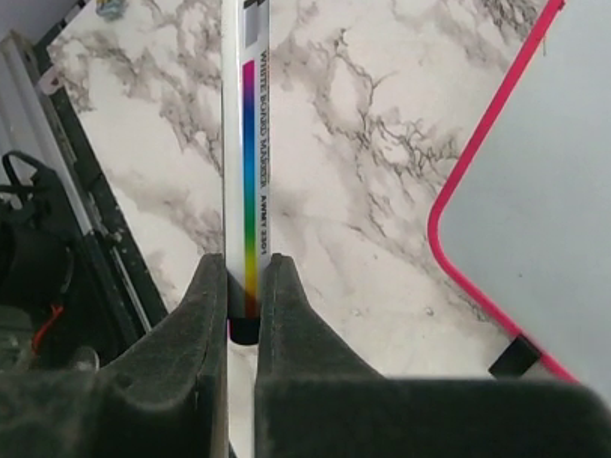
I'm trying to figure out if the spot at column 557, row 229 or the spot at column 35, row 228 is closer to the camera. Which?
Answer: spot at column 557, row 229
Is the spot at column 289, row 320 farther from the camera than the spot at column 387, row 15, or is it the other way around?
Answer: spot at column 387, row 15
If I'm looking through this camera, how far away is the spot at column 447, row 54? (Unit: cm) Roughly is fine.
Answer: 37
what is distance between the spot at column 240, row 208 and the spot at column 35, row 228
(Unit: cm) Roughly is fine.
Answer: 42
